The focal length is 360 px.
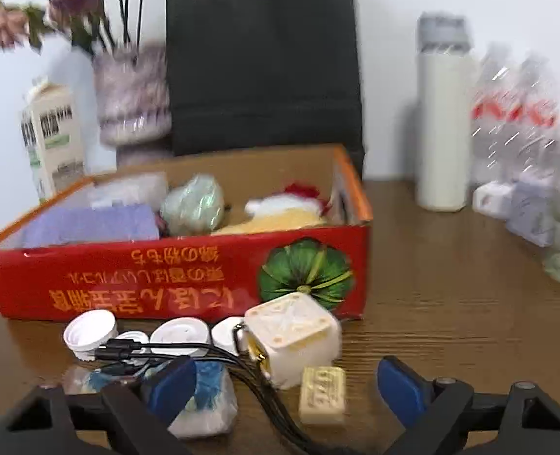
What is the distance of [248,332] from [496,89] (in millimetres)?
462

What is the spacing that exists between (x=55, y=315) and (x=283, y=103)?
340 millimetres

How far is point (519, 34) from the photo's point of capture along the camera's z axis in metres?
0.404

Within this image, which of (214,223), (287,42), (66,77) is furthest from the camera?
(66,77)

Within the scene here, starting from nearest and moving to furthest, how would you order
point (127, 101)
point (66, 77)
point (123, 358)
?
point (123, 358)
point (127, 101)
point (66, 77)

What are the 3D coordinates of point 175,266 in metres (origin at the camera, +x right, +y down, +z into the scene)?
(-0.065, 0.023, 0.218)

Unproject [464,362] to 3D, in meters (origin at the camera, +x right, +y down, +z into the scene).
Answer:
(0.109, 0.077, 0.184)

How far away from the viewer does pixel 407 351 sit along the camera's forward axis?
200 millimetres

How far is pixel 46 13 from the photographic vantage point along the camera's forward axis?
1.307 feet

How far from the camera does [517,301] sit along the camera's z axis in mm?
230

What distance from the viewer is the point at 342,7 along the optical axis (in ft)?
1.184

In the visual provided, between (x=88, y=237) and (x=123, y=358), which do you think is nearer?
(x=123, y=358)

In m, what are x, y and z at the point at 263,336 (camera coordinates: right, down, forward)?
(-0.008, 0.055, 0.180)

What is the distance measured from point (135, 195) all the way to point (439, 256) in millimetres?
313

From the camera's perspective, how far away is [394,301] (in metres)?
0.248

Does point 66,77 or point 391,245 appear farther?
point 66,77

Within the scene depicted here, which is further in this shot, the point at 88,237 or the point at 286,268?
the point at 88,237

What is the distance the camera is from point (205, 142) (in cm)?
46.9

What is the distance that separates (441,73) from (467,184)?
135 millimetres

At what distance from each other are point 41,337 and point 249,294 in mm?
179

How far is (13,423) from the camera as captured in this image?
0.057 metres

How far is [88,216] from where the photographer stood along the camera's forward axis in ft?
1.053

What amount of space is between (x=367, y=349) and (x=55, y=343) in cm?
22.7
